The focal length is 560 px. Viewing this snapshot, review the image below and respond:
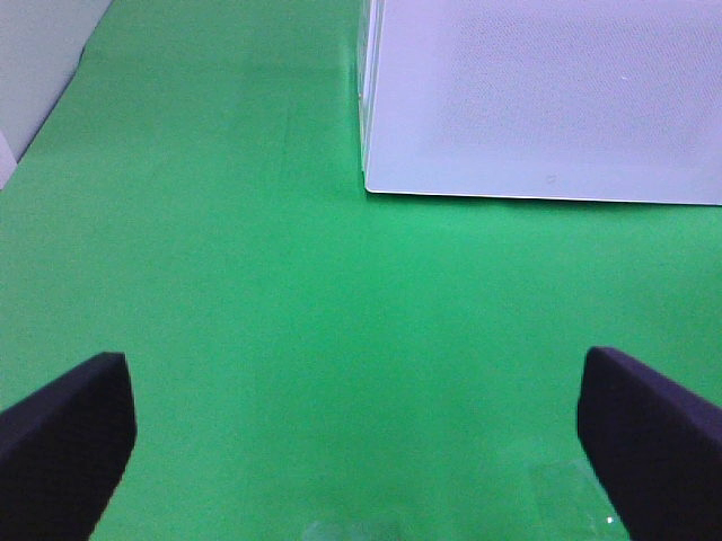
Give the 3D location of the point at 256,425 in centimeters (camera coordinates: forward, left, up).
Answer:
(38.7, 7.1, -12.4)

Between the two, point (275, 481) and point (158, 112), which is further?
point (158, 112)

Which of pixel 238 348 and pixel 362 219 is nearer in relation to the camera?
pixel 238 348

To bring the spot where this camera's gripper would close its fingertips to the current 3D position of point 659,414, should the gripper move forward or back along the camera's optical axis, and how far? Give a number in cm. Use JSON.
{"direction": "back", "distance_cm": 2.7}

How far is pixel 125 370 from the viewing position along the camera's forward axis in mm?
117

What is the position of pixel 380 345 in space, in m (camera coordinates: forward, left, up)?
(0.436, -0.017, -0.078)

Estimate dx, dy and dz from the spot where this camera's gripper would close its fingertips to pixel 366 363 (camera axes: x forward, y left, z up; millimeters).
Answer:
(304, -6, -58)

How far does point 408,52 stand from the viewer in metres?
0.438

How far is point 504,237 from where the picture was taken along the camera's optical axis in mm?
523

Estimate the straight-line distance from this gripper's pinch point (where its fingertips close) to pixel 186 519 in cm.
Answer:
28.2

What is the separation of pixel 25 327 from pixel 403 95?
34.9cm

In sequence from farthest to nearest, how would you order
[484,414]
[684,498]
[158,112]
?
[158,112] → [484,414] → [684,498]

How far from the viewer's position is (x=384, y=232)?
1.705ft

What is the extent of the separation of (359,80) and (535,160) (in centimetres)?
23.1

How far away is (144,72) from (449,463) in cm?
56.9

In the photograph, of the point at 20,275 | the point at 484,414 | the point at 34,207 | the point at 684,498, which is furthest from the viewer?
the point at 34,207

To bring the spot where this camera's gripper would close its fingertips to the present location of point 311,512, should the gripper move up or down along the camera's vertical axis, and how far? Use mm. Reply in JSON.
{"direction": "down", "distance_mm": 135}

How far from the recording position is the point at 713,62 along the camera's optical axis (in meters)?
0.456

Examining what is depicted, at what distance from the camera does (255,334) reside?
43.7 cm

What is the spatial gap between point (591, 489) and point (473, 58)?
0.327 metres

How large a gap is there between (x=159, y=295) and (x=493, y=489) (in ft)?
0.958

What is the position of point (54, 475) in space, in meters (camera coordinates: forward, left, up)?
(0.091, 0.049, -0.037)

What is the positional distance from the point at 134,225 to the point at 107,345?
127 millimetres

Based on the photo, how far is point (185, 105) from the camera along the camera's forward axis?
25.22 inches

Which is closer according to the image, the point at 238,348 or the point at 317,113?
the point at 238,348

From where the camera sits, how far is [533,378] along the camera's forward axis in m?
0.424

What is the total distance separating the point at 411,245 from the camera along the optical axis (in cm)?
51.0
